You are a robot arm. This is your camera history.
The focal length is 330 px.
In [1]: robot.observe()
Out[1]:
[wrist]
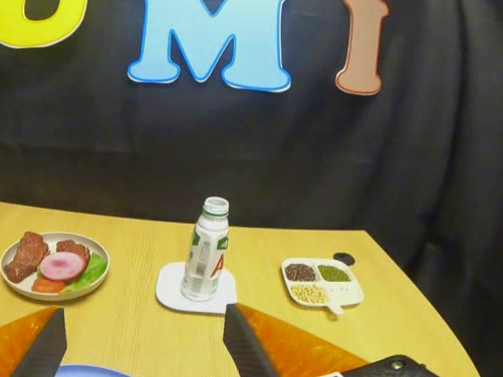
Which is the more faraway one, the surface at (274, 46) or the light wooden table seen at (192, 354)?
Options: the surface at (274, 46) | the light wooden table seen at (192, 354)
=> the surface at (274, 46)
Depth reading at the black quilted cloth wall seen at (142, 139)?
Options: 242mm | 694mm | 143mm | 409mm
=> 694mm
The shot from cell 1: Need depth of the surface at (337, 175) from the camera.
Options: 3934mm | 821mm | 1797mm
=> 821mm
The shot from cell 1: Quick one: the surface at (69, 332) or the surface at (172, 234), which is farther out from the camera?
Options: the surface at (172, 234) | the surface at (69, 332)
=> the surface at (172, 234)
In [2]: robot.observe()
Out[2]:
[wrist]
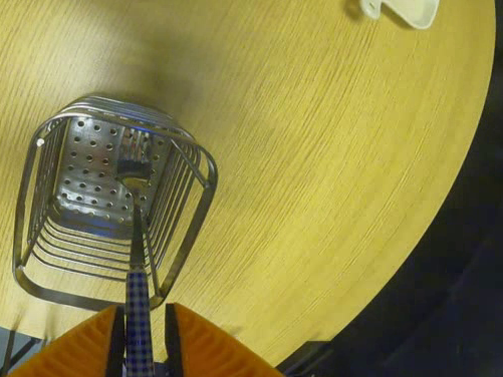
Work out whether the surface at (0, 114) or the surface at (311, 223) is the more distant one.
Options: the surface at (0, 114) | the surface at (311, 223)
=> the surface at (311, 223)
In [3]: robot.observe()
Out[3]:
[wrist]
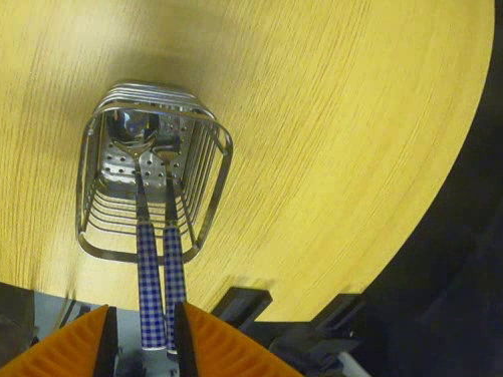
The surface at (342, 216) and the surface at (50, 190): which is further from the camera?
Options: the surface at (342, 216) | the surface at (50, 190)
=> the surface at (342, 216)
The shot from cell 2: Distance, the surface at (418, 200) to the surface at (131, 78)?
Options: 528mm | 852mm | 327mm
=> 327mm
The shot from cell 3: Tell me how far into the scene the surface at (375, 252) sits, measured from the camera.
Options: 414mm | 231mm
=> 414mm
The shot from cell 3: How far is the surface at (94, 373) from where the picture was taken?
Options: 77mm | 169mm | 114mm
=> 77mm
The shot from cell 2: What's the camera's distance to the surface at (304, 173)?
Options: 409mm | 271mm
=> 271mm
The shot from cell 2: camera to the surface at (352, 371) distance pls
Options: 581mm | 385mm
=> 385mm
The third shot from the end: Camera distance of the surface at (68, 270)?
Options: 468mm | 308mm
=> 468mm
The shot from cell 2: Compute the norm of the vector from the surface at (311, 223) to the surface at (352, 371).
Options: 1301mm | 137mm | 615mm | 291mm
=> 291mm
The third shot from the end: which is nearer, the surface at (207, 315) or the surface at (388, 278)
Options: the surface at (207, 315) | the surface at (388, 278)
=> the surface at (207, 315)
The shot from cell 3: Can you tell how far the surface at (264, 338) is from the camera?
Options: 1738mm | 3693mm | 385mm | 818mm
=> 818mm
